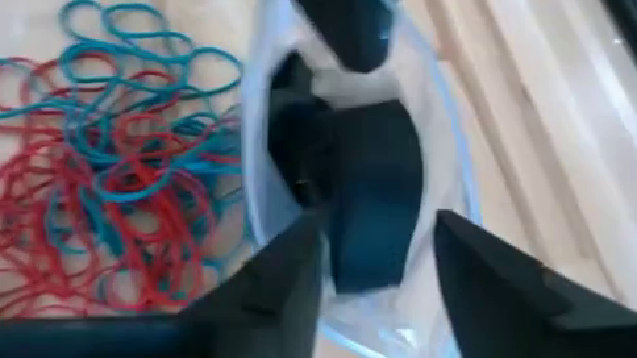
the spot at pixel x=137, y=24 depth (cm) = 28.4
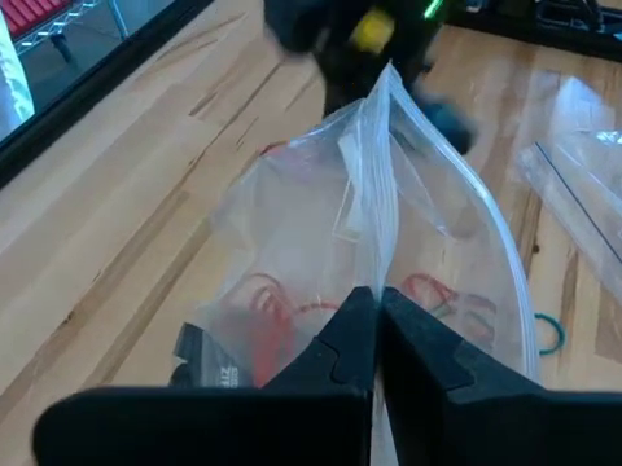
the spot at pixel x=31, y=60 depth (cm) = 146.6
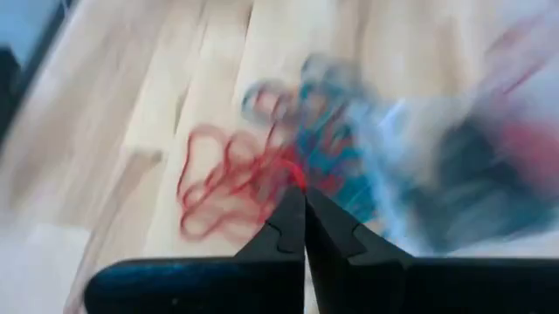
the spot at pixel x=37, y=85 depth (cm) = 26.4
